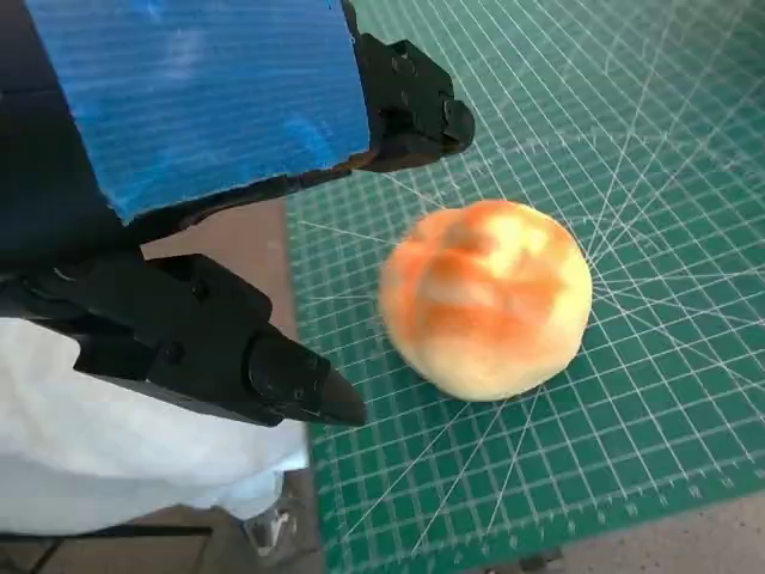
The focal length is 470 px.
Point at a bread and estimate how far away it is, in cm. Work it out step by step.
Position in the image: (484, 295)
Edges: (485, 201), (485, 400)
Apparent span = 400 - 201 = 199 px
Physical span ~ 6.5 cm
Distance from the camera = focal length * physical span / apparent span = 470 * 6.5 / 199 = 15.4 cm
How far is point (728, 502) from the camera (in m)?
0.134
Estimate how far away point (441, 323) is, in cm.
14.4
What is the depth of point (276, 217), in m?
0.260
